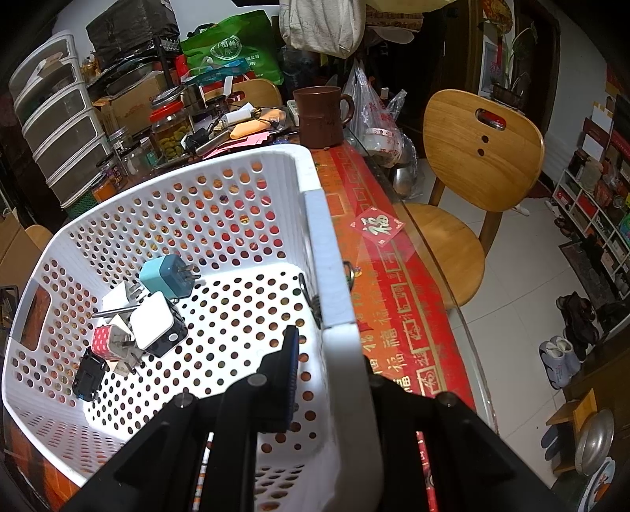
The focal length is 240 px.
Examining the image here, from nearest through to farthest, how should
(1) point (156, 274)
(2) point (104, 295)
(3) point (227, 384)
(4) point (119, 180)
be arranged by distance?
(3) point (227, 384)
(1) point (156, 274)
(2) point (104, 295)
(4) point (119, 180)

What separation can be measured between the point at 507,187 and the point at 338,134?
557 millimetres

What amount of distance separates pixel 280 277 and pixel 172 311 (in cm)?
11.1

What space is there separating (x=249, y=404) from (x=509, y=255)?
5.453ft

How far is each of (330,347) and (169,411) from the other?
0.057 metres

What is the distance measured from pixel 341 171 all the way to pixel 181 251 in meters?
0.273

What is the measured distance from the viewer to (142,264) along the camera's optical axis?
0.226 m

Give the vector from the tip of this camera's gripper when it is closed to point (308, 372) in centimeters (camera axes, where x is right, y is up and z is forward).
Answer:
(-0.4, -4.3, 4.8)

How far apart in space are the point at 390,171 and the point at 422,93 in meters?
0.373

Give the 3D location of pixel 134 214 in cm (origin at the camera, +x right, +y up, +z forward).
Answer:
(-17.1, 5.4, 18.3)

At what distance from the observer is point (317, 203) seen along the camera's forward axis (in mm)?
107

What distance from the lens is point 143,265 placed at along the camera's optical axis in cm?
21.2

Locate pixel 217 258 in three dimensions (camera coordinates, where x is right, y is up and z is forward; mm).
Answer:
(-97, 12, 236)

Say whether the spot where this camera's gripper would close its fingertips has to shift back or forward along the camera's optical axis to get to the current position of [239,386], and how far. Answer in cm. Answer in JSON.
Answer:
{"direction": "back", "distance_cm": 5.5}

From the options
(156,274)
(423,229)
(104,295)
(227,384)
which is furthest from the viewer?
(423,229)

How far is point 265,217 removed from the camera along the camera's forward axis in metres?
0.205

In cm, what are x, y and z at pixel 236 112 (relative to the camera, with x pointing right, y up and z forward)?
(-17.4, 36.4, 44.9)

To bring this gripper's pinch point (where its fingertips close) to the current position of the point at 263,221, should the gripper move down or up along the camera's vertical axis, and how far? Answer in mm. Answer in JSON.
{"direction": "up", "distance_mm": 80}

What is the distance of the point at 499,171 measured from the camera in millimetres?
531

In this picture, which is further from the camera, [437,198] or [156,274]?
[437,198]

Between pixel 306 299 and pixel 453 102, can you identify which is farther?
pixel 453 102

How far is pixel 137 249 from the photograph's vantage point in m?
0.215

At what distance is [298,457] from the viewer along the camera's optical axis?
0.444ft

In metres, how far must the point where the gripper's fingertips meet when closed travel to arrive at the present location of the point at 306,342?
0.068

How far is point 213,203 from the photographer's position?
0.190 meters

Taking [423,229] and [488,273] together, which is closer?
[423,229]

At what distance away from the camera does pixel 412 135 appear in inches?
32.09
